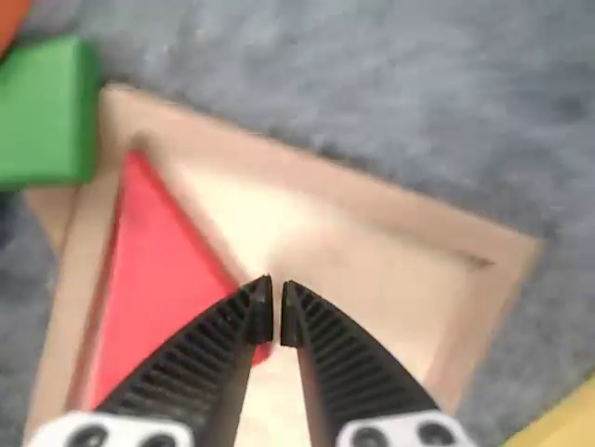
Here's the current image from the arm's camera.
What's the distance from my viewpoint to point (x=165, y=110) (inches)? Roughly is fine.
approx. 4 inches
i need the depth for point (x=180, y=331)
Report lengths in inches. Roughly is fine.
approx. 4 inches
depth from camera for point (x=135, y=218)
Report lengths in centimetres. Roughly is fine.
approx. 11 centimetres
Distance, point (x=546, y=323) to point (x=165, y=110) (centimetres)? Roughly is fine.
approx. 13 centimetres
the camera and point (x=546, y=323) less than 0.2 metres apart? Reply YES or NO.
YES
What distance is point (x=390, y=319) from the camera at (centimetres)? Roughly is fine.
approx. 13 centimetres
